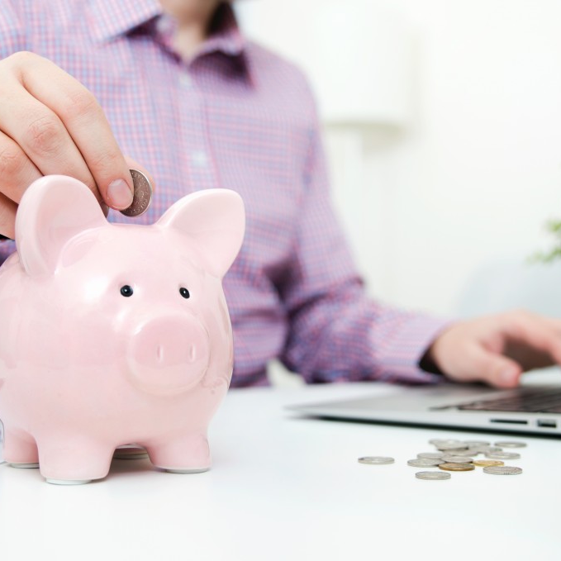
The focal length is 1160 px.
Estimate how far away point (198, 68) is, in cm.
111.2
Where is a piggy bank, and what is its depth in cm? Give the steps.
Location: (109, 332)
Endpoints: (55, 482), (192, 193)
Apparent size = sqrt((192 - 55)**2 + (482 - 193)**2) = 320 px
Actual size ~ 16.2 cm
Depth = focal length * actual size / apparent size = 1160 * 16.2 / 320 = 58.7 cm
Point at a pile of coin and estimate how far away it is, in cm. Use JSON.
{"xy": [468, 458], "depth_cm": 64.1}
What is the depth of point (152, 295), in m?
0.58
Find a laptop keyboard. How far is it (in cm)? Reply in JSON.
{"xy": [548, 401], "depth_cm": 83.1}
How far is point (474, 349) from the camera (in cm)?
96.7
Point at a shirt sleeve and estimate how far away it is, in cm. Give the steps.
Location: (344, 304)
Endpoints: (311, 131), (377, 377)
Apparent size = sqrt((377 - 311)**2 + (377 - 131)**2) = 255 px
Actual size ~ 26.0 cm
Depth = focal length * actual size / apparent size = 1160 * 26.0 / 255 = 118.3 cm
